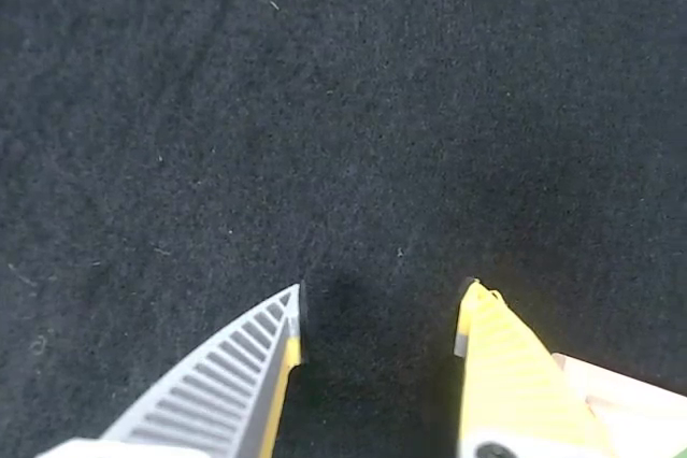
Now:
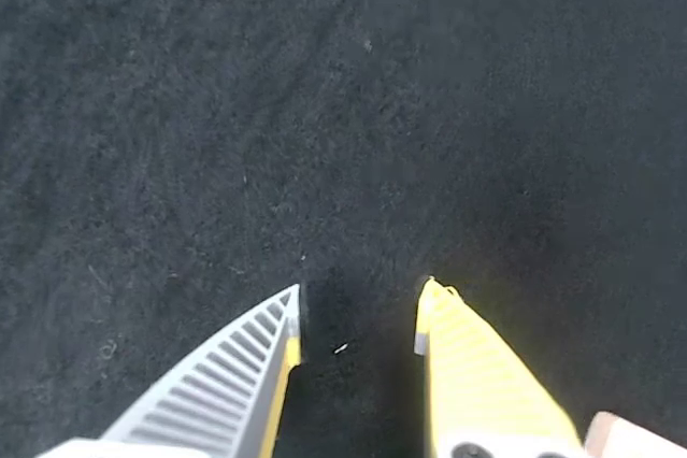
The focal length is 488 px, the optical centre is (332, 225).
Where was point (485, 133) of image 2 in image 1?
[410, 85]
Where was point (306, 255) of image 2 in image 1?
[235, 229]
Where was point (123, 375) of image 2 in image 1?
[56, 369]
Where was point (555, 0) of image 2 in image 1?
out of view
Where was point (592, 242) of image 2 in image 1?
[533, 184]
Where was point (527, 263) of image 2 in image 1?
[466, 214]
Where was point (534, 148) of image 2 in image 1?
[464, 95]
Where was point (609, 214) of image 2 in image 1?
[548, 154]
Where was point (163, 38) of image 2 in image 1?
[58, 21]
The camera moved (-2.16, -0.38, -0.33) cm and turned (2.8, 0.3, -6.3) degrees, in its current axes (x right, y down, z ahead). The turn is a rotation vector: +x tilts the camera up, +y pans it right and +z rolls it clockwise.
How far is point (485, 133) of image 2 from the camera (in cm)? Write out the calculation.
Same point in image 1: (410, 85)
Lens distortion: small
Corrected for the turn = (410, 85) rotated by (-2.8, -0.3, 6.3) degrees = (420, 120)
Shift in x = 420 - 485 = -65 px
Pixels from centre = 420 - 332 = 88 px
Depth = (focal length × move right - pixels from centre × move ahead) / shift = (488 × (-2.16) - 88 × (-0.33)) / (-65) = (-1054.08 - (-29.04)) / (-65) = -1025.04 / (-65) = 15.8 cm
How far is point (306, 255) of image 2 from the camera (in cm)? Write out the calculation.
Same point in image 1: (235, 229)
Lens distortion: small
Corrected for the turn = (235, 229) rotated by (-2.8, -0.3, 6.3) degrees = (231, 242)
Shift in x = 231 - 306 = -75 px
Pixels from centre = 231 - 332 = -101 px
Depth = (focal length × move right - pixels from centre × move ahead) / shift = (488 × (-2.16) - (-101) × (-0.33)) / (-75) = (-1054.08 - 33.33) / (-75) = -1087.41 / (-75) = 14.5 cm
